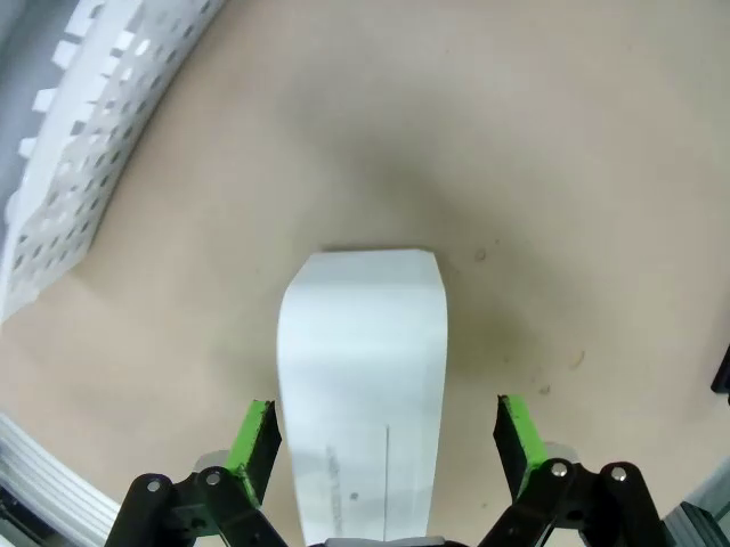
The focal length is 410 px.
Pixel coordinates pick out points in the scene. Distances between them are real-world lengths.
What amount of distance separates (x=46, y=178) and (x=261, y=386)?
0.458ft

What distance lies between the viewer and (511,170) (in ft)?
0.523

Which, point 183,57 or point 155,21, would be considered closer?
point 155,21

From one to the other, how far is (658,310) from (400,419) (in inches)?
6.30

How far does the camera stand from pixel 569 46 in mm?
140

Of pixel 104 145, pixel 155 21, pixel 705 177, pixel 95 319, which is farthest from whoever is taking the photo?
pixel 95 319

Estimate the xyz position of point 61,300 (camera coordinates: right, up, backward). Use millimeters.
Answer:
(-171, -10, -186)

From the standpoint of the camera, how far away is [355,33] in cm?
14.3

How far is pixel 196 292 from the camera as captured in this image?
0.593 ft

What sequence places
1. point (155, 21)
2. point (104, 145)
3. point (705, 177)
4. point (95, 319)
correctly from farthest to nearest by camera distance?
point (95, 319)
point (705, 177)
point (104, 145)
point (155, 21)

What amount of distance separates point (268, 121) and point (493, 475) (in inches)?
8.69

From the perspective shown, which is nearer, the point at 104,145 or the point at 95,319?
the point at 104,145

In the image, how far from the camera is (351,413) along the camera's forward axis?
114 mm

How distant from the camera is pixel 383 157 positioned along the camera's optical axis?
6.29 inches

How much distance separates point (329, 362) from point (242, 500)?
46 millimetres

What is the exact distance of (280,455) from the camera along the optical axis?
0.696 feet

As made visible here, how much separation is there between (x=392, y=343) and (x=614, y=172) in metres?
0.133

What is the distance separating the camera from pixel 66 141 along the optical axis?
0.292 ft

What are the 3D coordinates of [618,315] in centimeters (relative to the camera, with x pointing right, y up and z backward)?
(12.7, -1.7, -18.0)

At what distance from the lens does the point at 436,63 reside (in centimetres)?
14.6

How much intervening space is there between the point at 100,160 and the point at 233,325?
0.096m

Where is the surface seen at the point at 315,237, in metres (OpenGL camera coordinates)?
(-0.021, 0.019, -0.171)

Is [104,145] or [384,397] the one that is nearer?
[384,397]
